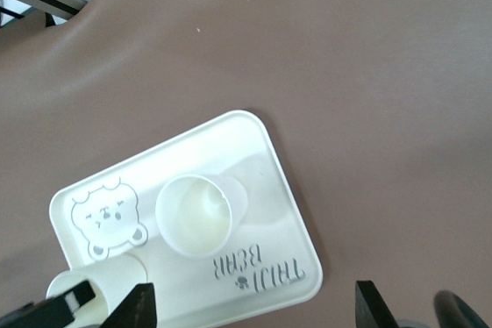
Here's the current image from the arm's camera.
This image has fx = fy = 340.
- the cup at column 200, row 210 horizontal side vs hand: left
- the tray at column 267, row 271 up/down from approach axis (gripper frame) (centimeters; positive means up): -9
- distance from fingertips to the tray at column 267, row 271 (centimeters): 23
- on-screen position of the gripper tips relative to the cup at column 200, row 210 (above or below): below
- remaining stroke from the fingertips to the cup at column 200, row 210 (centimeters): 21
